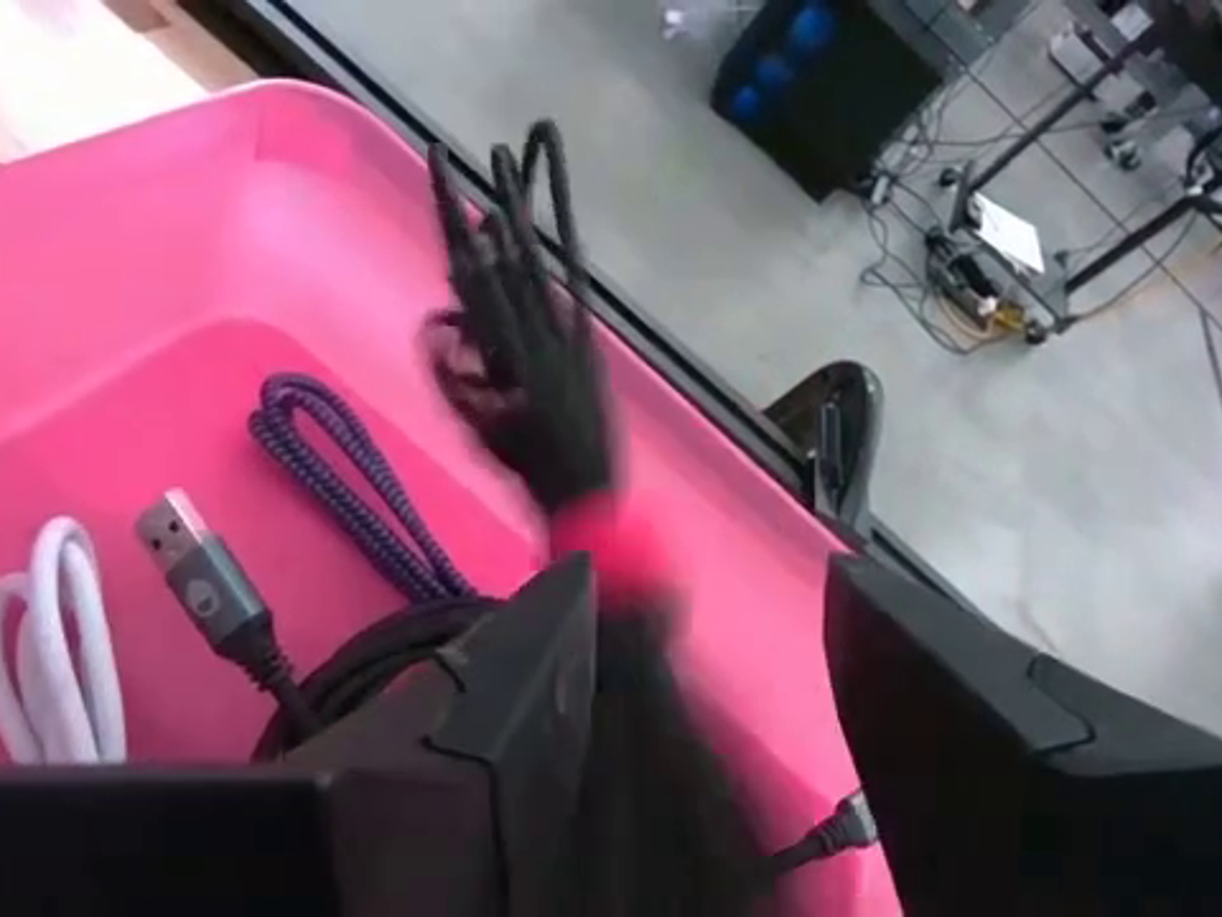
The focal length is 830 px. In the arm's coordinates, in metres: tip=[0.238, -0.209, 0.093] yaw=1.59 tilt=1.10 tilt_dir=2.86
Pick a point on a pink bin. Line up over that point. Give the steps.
Pink bin: at (87, 289)
Where the gripper would land: (445, 797)
Gap right in the image ≈ -0.101 m
Gap up in the image ≈ 0.074 m
Image right, in the arm's axes = (cos(yaw), sin(yaw)) = (cos(1.59), sin(1.59)) = (-0.019, 1.000)
Image up, in the arm's axes = (-sin(yaw), cos(yaw)) = (-1.000, -0.019)
Move = gap right · image right + gap up · image up = -0.101 · (-0.019, 1.000) + 0.074 · (-1.000, -0.019) = (-0.072, -0.102) m
Target = tip + move = (0.238, -0.209) + (-0.072, -0.102) = (0.166, -0.311) m
Length of the move = √((-0.072)² + (-0.102)²) = 0.125 m
Lined up to begin with (within 0.02 m)? 0.125 ≥ 0.02, so no
